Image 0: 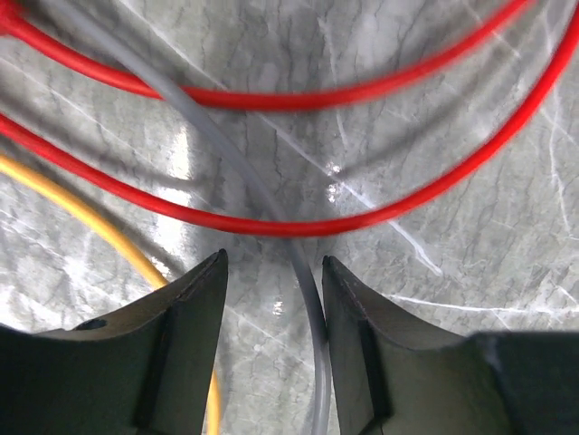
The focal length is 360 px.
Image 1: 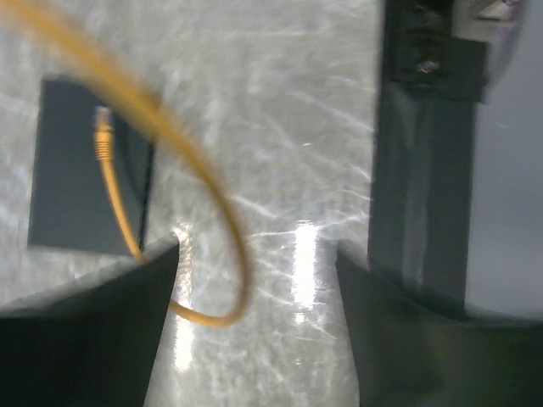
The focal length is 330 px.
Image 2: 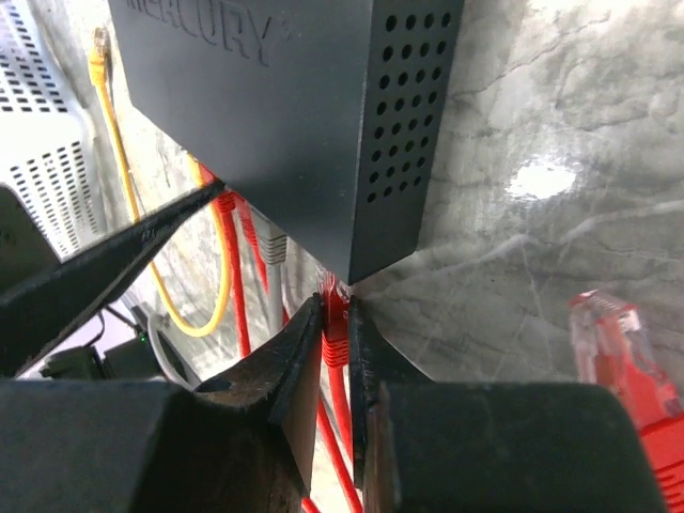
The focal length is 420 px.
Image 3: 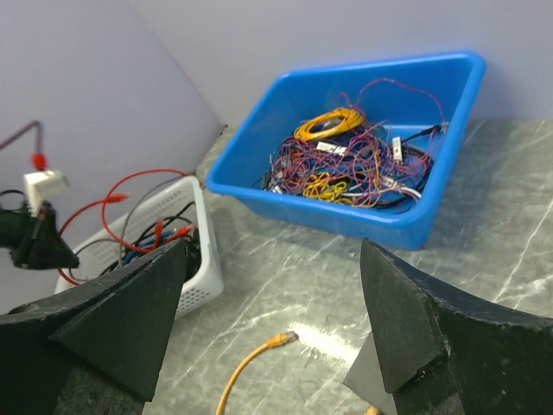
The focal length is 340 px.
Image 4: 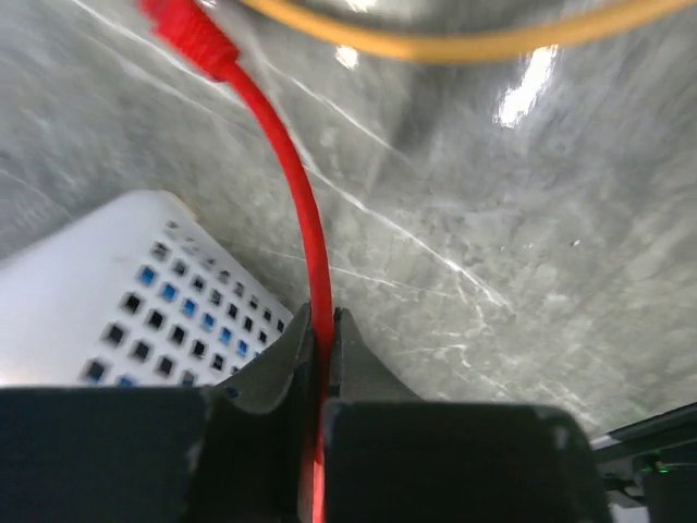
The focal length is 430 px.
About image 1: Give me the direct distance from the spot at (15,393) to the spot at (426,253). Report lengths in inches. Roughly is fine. 15 in
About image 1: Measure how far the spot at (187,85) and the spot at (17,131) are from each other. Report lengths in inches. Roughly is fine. 7 in
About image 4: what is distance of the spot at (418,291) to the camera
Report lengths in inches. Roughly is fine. 8 in
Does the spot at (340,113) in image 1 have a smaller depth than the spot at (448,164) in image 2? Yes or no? no
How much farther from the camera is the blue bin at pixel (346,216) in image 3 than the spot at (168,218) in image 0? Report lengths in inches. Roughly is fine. 11 in
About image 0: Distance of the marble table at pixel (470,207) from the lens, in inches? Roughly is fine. 6 in
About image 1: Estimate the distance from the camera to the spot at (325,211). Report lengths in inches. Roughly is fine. 14 in
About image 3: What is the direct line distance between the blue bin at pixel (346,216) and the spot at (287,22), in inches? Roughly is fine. 16 in
